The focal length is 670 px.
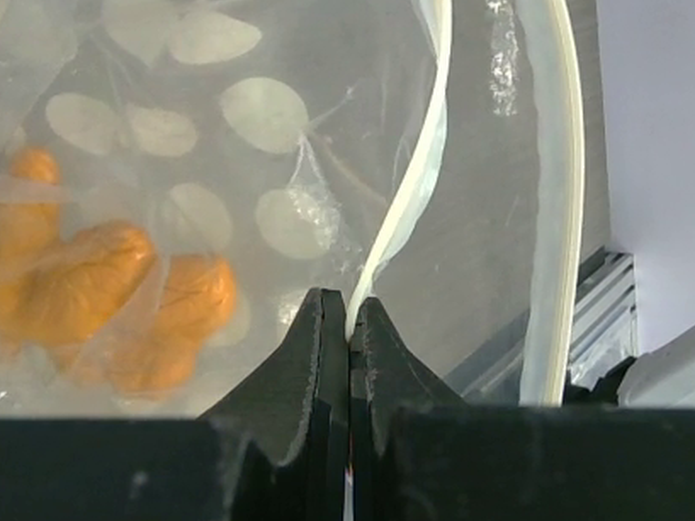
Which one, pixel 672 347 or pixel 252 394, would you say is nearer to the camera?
pixel 252 394

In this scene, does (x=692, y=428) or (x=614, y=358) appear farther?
(x=614, y=358)

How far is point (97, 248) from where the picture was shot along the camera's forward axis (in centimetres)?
25.6

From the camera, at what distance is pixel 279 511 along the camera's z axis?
0.161 feet

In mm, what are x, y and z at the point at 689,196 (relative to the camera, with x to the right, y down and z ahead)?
(409, -77, 783)

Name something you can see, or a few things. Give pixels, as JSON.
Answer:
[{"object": "zipper", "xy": [401, 201]}]

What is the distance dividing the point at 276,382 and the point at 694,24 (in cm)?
77.6

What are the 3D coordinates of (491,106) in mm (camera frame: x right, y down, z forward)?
(125, -135, 571)

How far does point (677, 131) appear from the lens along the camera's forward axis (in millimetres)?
763

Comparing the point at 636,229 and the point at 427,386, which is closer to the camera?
the point at 427,386

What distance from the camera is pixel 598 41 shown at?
29.12 inches

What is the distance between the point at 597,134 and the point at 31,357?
0.68 meters

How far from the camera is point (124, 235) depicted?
25.8cm

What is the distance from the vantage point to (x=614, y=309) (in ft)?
2.76

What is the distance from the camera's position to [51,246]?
0.27 meters

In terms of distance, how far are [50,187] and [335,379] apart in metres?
0.22

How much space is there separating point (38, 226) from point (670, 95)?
71.5cm

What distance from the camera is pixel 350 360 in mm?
103
